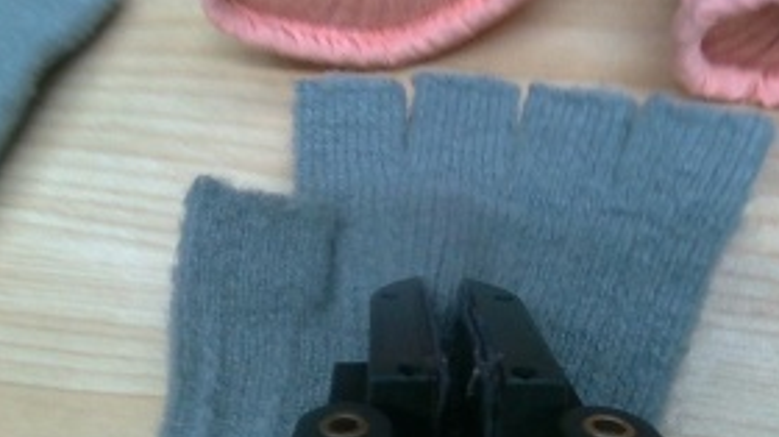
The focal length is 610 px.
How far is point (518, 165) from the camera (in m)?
0.105
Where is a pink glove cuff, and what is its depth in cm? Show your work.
Position in the image: (326, 18)
Opposite edges: (210, 19), (499, 19)
Size in pixels = 499 - 210 = 289 px
True size: about 7.3 cm
Distance from the camera = focal length * true size / size in pixels = 610 * 7.3 / 289 = 15.4 cm
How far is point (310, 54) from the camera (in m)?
0.157
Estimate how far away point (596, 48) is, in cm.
16.1
